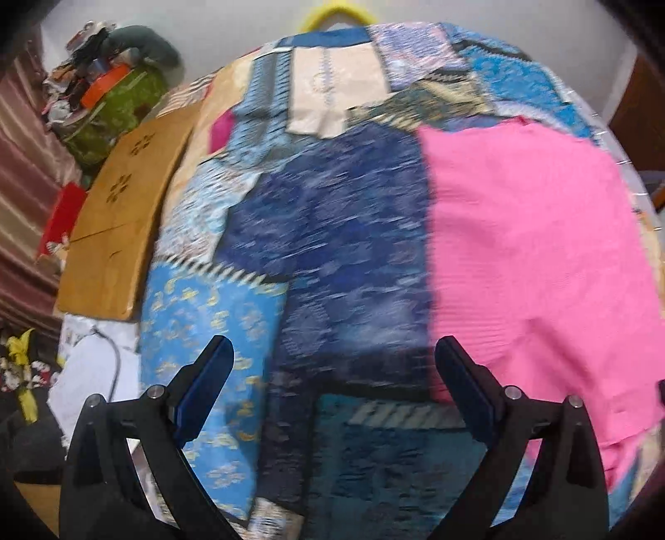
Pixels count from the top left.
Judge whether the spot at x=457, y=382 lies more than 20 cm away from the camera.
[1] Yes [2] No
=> [2] No
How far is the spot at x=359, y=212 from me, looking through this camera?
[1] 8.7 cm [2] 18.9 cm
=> [2] 18.9 cm
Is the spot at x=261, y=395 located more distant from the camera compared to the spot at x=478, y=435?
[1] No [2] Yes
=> [2] Yes
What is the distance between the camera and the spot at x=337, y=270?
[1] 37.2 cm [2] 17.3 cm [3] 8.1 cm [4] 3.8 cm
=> [2] 17.3 cm
